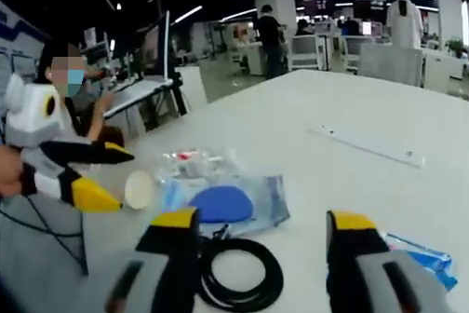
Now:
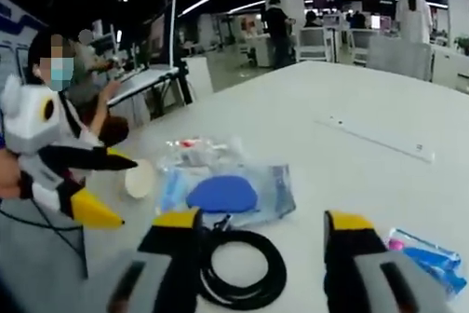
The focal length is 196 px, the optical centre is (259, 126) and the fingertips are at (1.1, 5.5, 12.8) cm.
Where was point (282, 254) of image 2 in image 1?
[279, 260]
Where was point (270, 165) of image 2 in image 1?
[264, 175]
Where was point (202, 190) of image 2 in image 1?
[199, 200]
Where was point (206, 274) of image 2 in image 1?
[206, 280]
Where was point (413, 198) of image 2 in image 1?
[404, 203]
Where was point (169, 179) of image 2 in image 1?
[167, 190]
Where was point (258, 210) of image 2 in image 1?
[253, 218]
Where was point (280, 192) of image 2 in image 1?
[275, 201]
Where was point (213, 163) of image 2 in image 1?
[209, 174]
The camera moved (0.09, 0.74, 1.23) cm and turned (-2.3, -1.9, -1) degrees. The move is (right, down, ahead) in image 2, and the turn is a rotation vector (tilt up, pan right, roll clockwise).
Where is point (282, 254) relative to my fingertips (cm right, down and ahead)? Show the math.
In image 1: (279, 260)
Lens distortion: too large to triangulate
Estimated depth ≈ 19.6 cm
Right of the camera ≈ 2.8 cm
Down from the camera ≈ 15.2 cm
From the fingertips = (right, down, depth) - fingertips = (2.8, 15.2, 19.6) - (1.1, 5.5, 12.8) = (1.7, 9.7, 6.8) cm
Between the fingers? no
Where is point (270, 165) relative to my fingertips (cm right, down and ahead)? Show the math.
In image 1: (264, 175)
Lens distortion: small
Without the rotation = (264, 175) rotated by (2.3, 1.9, 1) degrees = (270, 167)
Parallax in y = 167 - 165 = 2 px, too small to triangulate
Estimated depth ≈ 32.2 cm
Right of the camera = (x - centre x) * depth / focal length = (270 - 259) * 32.2 / 196 = 1.8 cm
Down from the camera = (y - centre y) * depth / focal length = (165 - 126) * 32.2 / 196 = 6.4 cm
From the fingertips = (right, down, depth) - fingertips = (1.8, 6.4, 32.2) - (1.1, 5.5, 12.8) = (0.7, 0.9, 19.4) cm
Between the fingers? no
